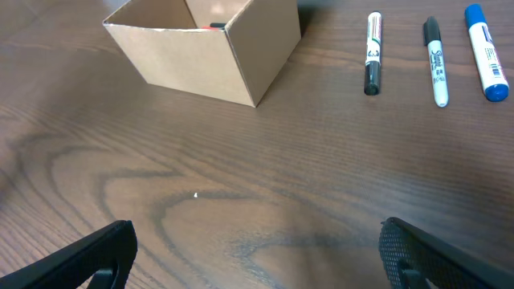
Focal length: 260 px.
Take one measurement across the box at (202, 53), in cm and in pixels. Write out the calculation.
Real size ≈ 21.2 cm
Edges: (125, 53), (290, 53)
Size in pixels = 290 - 125 = 165 px
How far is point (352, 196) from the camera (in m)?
0.210
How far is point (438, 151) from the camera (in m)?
0.212
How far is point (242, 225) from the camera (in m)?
0.220
